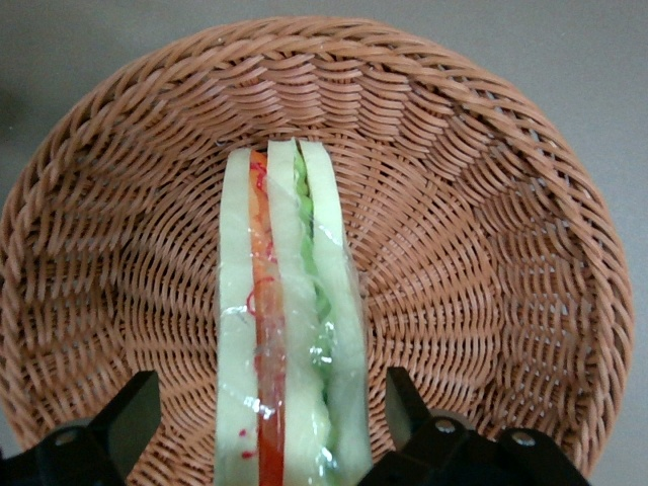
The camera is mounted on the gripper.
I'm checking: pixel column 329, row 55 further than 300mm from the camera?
Nope.
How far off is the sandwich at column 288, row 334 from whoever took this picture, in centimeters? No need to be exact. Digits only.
13
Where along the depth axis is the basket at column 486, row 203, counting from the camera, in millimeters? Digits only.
194
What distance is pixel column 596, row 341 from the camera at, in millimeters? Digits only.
171
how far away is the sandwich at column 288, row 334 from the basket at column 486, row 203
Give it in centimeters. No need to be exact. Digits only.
12
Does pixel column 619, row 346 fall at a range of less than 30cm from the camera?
Yep.
